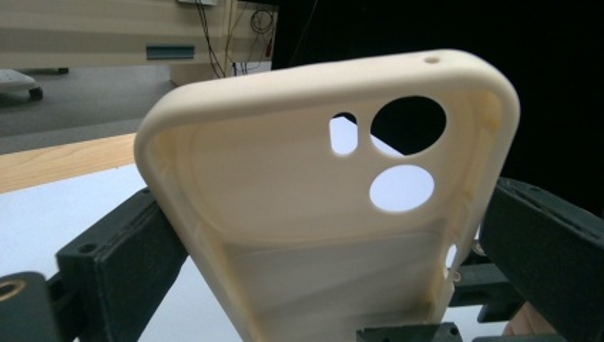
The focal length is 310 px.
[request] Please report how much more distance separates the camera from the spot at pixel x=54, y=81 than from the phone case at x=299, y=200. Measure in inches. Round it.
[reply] 62 in
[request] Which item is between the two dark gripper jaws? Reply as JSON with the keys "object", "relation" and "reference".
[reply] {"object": "cream phone case", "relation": "between", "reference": "dark gripper jaws"}
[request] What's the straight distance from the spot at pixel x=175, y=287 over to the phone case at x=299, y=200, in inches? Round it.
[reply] 8 in
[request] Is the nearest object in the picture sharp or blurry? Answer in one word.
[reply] Sharp
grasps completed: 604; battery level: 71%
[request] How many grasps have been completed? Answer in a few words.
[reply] 604 grasps
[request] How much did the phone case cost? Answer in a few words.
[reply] Can't tell from the photo.
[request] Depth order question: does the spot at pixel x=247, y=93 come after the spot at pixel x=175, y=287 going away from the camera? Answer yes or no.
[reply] no
